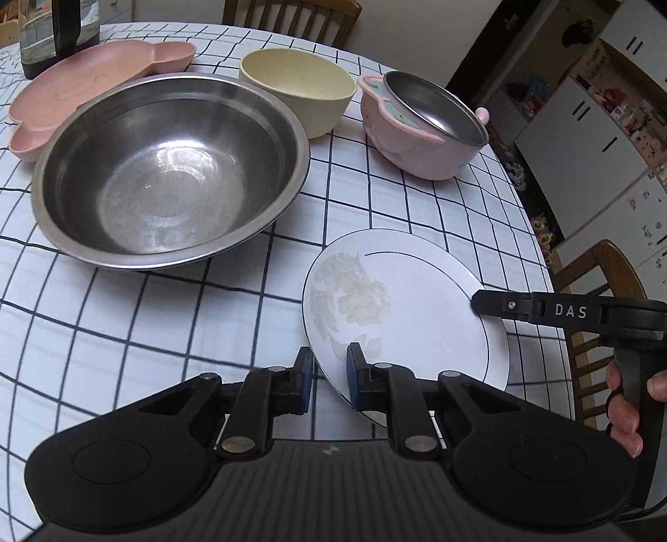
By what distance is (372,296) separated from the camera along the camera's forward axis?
8.00 inches

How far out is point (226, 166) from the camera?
9.30 inches

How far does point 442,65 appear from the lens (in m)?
0.977

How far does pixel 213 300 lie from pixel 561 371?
34.1cm

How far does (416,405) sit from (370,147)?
0.969 feet

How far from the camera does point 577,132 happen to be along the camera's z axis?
1.448 metres

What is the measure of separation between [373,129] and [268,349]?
0.221 meters

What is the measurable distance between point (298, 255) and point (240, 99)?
0.140 metres

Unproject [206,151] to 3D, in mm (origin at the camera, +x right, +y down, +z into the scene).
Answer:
(-107, -109, 237)

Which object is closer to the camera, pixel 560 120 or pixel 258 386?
pixel 258 386

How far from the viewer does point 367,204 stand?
10.56 inches

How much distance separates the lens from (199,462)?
5.1cm

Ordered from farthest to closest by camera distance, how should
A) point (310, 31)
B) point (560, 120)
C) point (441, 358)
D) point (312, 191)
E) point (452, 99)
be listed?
point (560, 120)
point (310, 31)
point (452, 99)
point (312, 191)
point (441, 358)

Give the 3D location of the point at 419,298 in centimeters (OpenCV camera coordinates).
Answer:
(6.4, 1.5, 21.6)

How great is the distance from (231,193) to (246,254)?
0.055 m

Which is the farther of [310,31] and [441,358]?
[310,31]

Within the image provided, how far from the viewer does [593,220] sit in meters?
1.383

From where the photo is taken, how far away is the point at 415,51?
0.938 m

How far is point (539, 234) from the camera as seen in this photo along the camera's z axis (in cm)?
168.1

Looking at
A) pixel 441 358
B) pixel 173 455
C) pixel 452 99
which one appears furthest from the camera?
pixel 452 99

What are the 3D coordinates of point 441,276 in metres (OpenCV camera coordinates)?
(0.085, -0.001, 0.230)

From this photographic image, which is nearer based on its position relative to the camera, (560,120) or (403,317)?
(403,317)

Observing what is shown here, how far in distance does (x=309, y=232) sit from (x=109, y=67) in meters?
0.353
